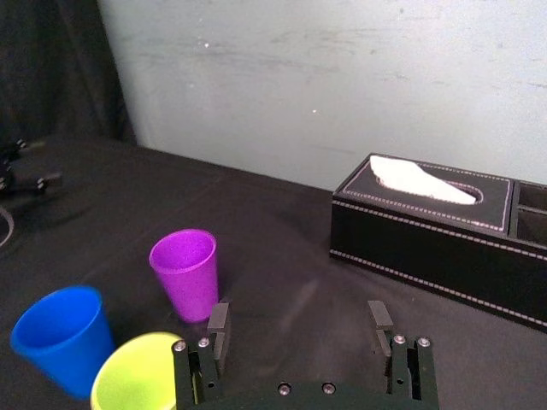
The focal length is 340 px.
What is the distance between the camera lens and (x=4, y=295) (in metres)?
0.404

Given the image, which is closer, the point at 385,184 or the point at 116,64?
the point at 385,184

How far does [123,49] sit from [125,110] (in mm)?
188

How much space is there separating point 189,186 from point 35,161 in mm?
408

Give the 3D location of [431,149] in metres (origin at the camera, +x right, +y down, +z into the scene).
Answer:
(0.324, -0.129, 0.702)

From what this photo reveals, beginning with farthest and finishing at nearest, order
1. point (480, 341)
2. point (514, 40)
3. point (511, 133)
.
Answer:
point (511, 133), point (514, 40), point (480, 341)

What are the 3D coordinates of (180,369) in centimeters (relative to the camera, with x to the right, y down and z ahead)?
(-4.2, 6.9, 14.6)

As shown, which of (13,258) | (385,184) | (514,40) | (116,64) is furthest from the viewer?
(116,64)

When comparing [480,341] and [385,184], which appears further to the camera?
[385,184]

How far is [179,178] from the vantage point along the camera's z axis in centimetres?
63.8

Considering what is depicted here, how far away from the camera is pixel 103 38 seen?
957mm

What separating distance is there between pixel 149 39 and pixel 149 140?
1.181 ft

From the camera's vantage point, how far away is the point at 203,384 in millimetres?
141

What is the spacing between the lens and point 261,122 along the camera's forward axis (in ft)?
2.988

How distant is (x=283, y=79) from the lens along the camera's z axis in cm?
81.0

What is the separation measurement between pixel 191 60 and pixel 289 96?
0.323 metres

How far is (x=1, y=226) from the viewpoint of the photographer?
0.528m

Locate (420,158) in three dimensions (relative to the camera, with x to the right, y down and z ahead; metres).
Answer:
(0.310, -0.113, 0.726)

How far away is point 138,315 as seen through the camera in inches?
14.49

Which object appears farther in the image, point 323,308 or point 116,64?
point 116,64

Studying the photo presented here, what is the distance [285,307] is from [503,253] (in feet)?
0.714

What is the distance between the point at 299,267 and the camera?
419mm

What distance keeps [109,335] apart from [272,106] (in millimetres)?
698
